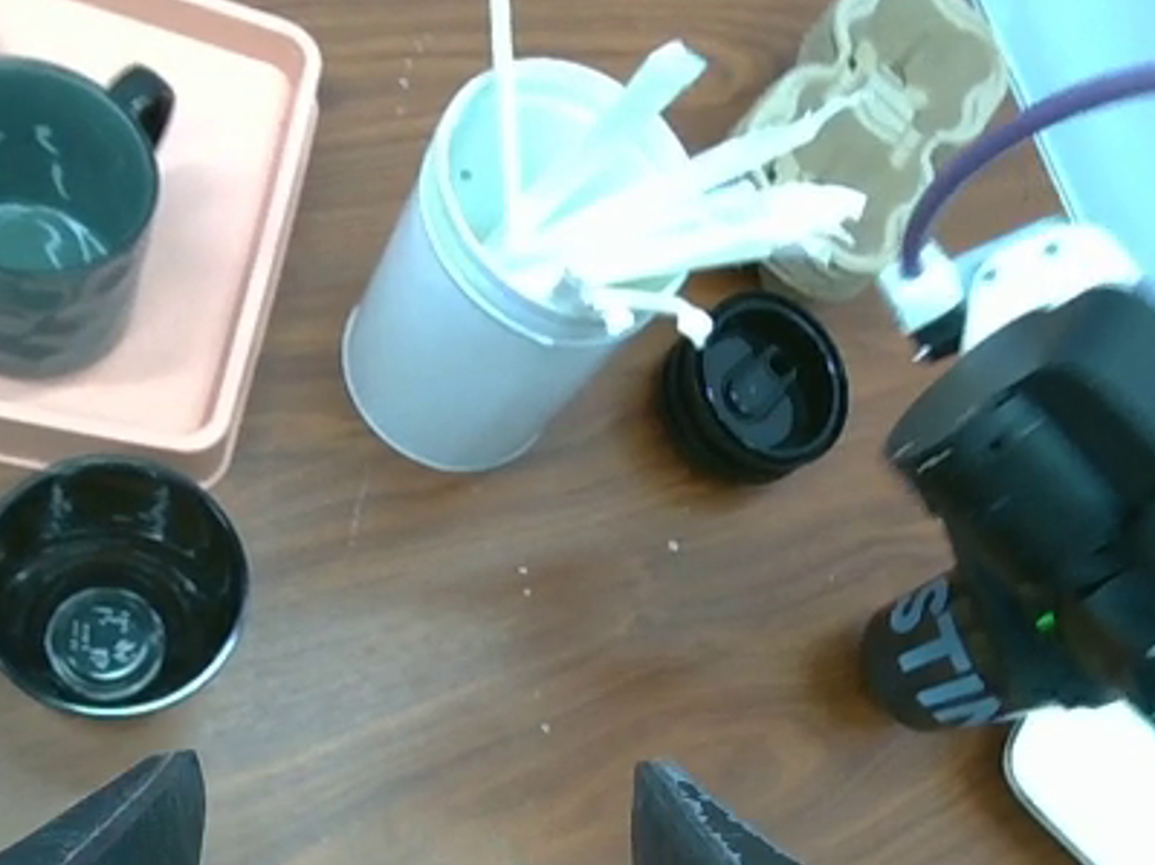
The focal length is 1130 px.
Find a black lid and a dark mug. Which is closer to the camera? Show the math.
Black lid: pixel (756, 400), depth ≈ 56.2 cm
Dark mug: pixel (24, 166), depth ≈ 43.5 cm
Depths: 43.5 < 56.2
Answer: dark mug
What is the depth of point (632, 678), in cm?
53.6
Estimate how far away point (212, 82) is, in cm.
53.0
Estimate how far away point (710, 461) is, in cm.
55.9
